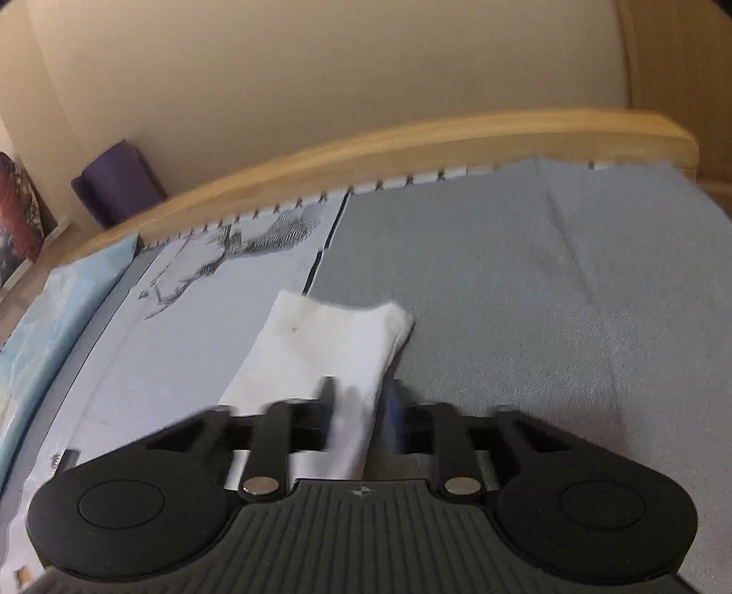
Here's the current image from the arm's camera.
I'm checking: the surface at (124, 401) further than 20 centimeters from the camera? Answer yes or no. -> Yes.
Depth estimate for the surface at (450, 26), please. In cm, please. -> 50.8
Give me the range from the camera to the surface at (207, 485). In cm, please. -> 5.5
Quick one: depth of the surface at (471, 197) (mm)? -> 287
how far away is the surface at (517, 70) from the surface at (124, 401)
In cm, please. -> 85.6
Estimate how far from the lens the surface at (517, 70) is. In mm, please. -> 544
